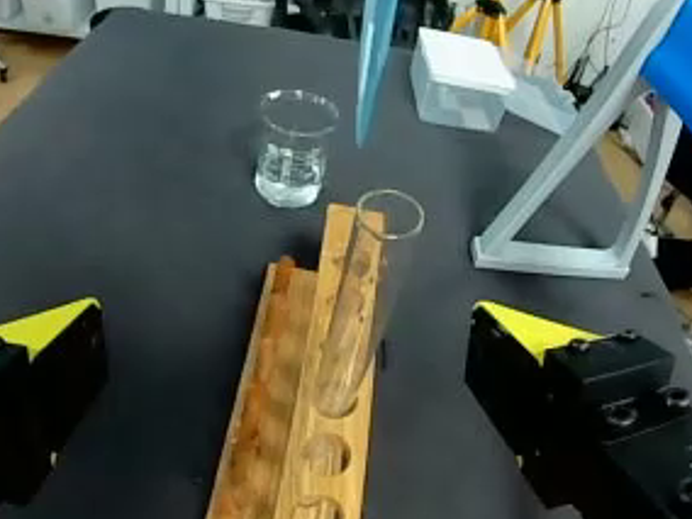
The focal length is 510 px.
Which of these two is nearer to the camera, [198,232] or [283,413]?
[283,413]

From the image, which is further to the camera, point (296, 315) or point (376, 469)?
point (296, 315)

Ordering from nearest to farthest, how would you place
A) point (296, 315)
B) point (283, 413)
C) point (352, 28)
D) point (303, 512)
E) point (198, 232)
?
point (303, 512), point (283, 413), point (296, 315), point (198, 232), point (352, 28)

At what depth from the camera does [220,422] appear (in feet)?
0.994

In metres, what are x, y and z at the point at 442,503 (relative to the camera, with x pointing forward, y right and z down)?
(0.294, 0.062, 0.156)

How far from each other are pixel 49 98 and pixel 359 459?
484 mm

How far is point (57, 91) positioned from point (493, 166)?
1.617 ft

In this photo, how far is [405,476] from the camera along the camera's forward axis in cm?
30.2

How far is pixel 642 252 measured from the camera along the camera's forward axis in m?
0.484

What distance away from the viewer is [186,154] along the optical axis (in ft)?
1.504

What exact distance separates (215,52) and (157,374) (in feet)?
1.474

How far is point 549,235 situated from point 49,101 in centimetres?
53.9

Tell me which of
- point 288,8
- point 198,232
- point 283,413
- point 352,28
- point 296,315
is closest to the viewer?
point 283,413

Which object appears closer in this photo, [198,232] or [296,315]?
[296,315]

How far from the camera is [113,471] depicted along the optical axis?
26.4 centimetres

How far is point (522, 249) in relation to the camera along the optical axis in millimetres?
438

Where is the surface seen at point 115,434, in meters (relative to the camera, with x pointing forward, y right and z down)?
(0.279, -0.133, 0.114)

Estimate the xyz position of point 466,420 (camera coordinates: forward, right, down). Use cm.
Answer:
(33.6, 8.3, 11.3)

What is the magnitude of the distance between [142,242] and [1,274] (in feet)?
0.382

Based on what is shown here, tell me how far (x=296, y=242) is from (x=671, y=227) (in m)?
1.993

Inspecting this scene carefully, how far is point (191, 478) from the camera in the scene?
0.901 ft

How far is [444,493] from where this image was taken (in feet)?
0.978

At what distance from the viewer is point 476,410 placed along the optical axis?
34.1cm
